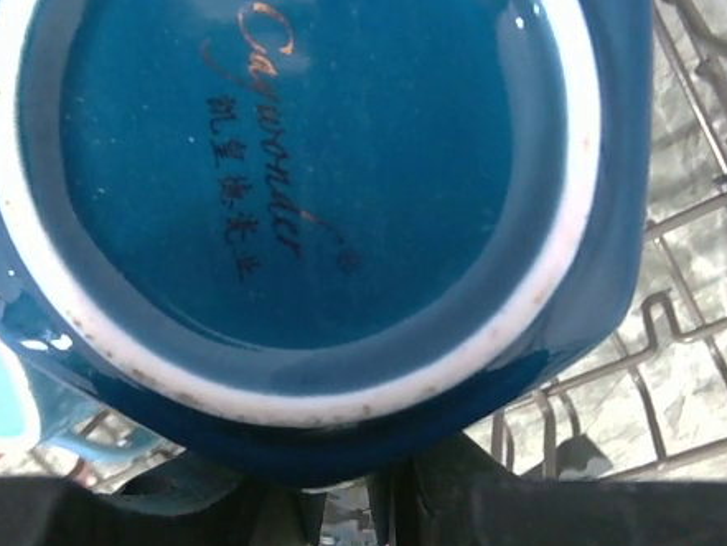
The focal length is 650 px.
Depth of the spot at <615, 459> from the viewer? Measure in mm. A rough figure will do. 311
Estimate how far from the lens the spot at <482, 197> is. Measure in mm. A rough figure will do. 78
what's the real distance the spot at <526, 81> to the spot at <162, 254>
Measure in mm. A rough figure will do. 49
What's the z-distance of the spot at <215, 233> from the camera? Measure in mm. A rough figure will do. 81
